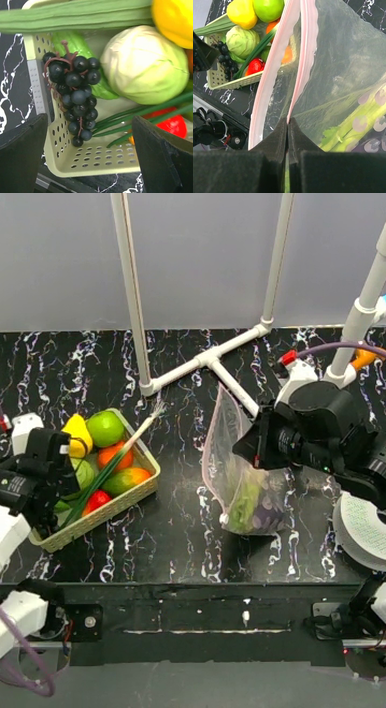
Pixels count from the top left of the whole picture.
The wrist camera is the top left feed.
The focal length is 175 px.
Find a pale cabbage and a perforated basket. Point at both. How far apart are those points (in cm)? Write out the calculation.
Pale cabbage: at (145, 64), depth ≈ 16.4 cm
Perforated basket: at (105, 156), depth ≈ 23.1 cm
Difference across the image ≈ 11.5 cm
Depth difference = 23.1 - 16.4 = 6.7 cm
Total distance = √(difference across the image² + depth difference²) = √(11.5² + 6.7²) = 13.3 cm
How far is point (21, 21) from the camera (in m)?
0.170
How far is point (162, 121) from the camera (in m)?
0.209
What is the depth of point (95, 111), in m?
0.243
